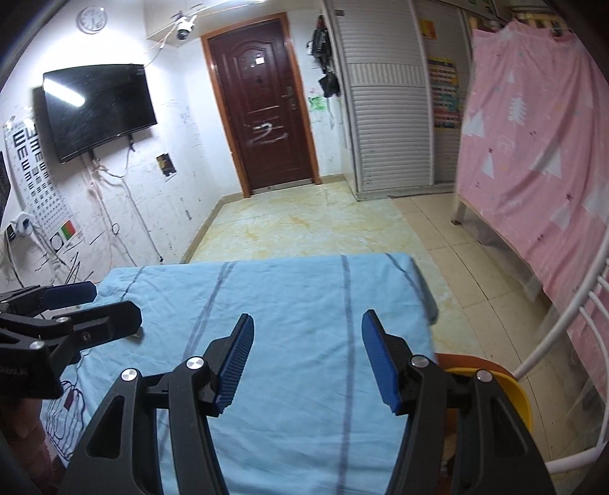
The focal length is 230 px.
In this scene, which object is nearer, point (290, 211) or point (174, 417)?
point (174, 417)

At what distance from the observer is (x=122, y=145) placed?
1009mm

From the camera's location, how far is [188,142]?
187.0 centimetres

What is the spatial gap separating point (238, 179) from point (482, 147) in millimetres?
2419

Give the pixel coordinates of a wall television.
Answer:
(95, 109)

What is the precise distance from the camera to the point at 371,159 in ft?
5.943

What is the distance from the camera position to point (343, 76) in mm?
1366

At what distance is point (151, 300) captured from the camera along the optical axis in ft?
0.956

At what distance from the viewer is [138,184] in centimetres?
120.7

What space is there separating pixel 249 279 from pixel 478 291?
128.7 cm

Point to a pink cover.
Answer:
(532, 152)

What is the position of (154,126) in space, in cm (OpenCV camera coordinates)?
(-119.2, -104.9, 132.3)

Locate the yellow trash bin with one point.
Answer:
(515,392)

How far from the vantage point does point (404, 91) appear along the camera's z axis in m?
1.417

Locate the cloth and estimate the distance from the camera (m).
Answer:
[289,297], 0.257 m

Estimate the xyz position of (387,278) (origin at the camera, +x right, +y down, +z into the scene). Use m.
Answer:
(0.091, 0.021, 0.250)

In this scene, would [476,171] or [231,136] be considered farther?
[231,136]

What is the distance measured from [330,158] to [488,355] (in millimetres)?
2336

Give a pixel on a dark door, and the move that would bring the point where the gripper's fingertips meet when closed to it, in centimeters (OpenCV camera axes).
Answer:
[262, 103], offset (-45.3, -166.6, 188.9)

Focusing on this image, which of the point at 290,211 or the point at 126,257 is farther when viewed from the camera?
the point at 290,211

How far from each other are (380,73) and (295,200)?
4.826 feet

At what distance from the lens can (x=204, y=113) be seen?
197.1 cm
